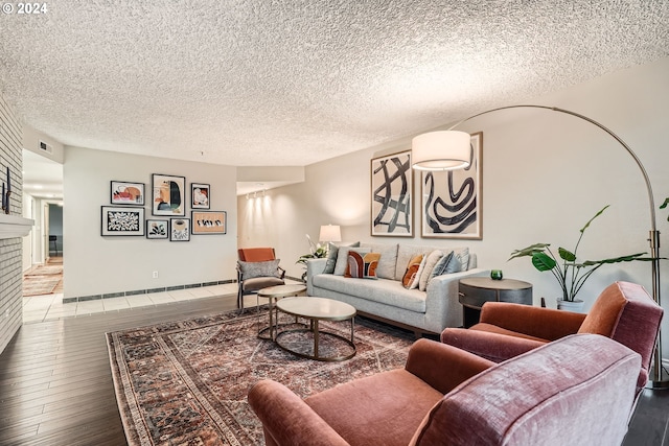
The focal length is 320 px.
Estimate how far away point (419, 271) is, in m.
3.69
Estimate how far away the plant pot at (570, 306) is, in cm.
293.8
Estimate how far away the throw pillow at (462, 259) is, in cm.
370.9
